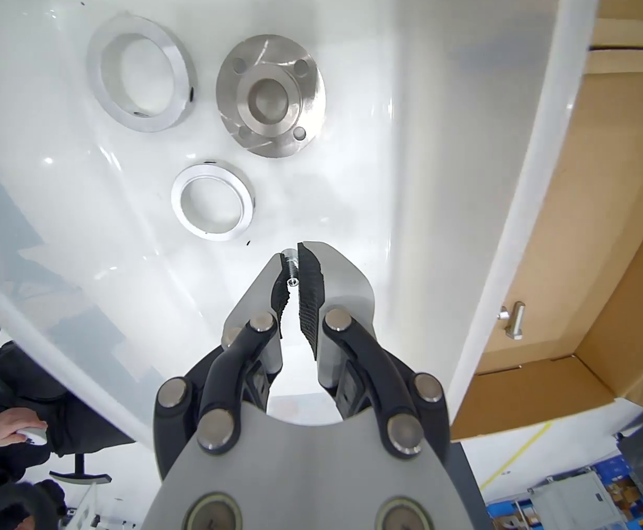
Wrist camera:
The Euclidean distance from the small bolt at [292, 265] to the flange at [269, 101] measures 0.079 metres.
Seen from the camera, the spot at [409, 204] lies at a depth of 0.169 metres.
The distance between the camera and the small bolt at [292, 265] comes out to 0.126 metres.
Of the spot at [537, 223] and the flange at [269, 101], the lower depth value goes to the flange at [269, 101].
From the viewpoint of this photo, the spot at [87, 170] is 0.144 metres away.
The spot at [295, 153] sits 0.141 metres from the camera.
